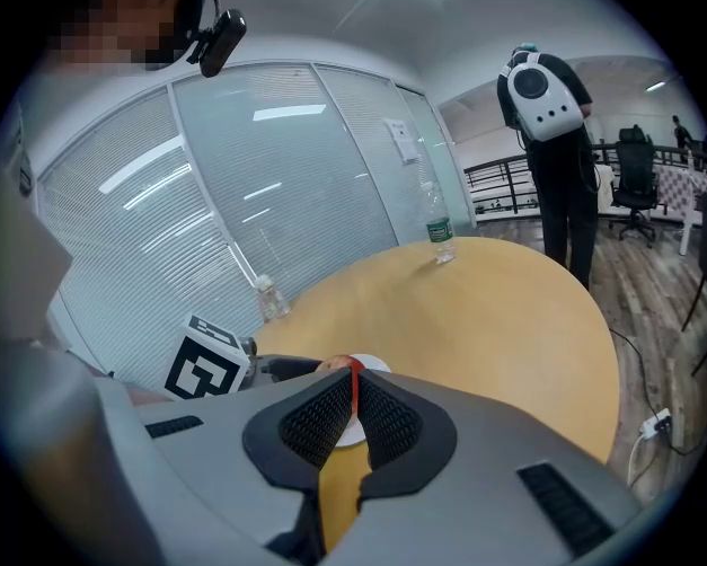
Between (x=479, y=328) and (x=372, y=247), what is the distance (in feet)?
3.485

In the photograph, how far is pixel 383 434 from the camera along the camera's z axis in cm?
6.7

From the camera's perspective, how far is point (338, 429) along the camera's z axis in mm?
78

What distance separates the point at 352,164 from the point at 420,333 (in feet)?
4.084

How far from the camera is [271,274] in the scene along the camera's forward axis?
85.9 cm

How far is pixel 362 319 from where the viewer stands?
407 millimetres

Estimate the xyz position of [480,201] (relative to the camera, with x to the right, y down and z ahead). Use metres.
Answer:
(2.260, -1.460, 2.434)

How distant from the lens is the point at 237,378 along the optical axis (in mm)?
113

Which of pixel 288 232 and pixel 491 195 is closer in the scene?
pixel 288 232

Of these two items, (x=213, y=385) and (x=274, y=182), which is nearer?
(x=213, y=385)

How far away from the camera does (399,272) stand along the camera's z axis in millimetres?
544

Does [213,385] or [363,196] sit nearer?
[213,385]

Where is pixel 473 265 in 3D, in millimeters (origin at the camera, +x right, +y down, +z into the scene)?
(305, -45, 381)

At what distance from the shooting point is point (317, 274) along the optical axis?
1.011 meters

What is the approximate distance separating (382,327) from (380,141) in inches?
62.44

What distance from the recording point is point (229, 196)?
27.49 inches

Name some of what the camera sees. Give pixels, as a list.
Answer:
- white backpack (546,96)

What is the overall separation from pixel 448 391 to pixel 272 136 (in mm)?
1262
